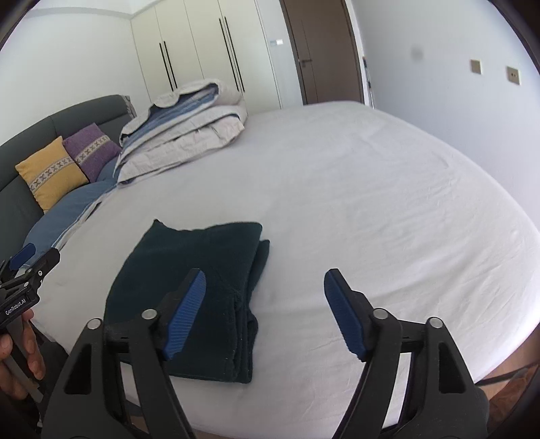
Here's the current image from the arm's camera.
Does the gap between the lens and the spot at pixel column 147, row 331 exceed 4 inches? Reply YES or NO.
NO.
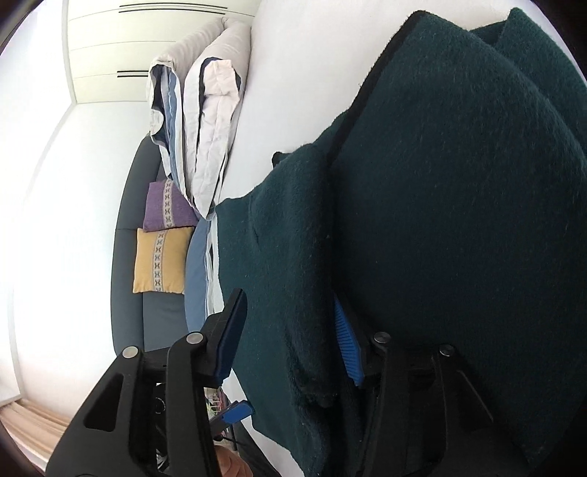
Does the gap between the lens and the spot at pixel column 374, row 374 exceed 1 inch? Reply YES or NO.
YES.
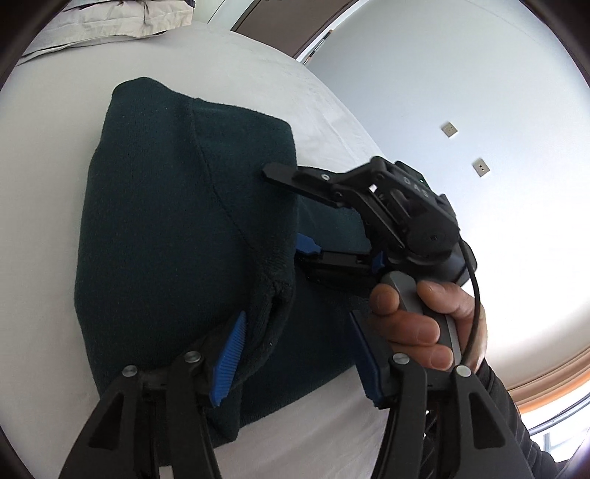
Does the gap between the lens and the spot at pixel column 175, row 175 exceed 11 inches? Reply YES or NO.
NO.
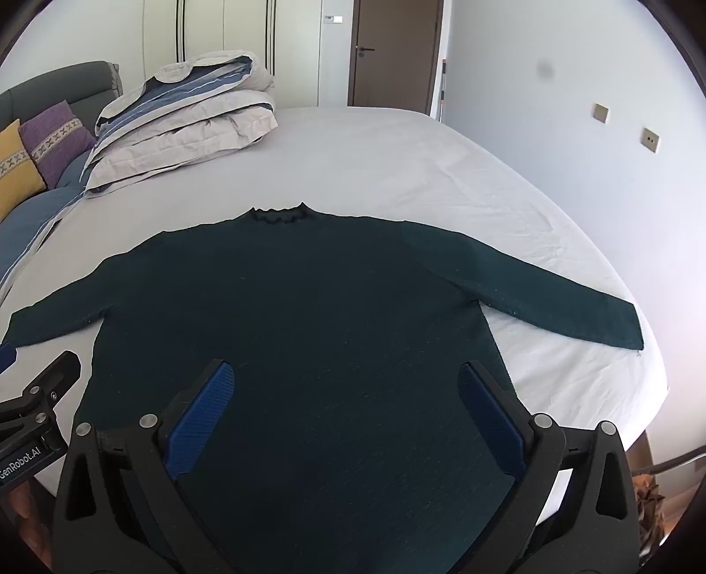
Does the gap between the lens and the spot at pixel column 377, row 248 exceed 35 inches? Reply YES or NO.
NO.
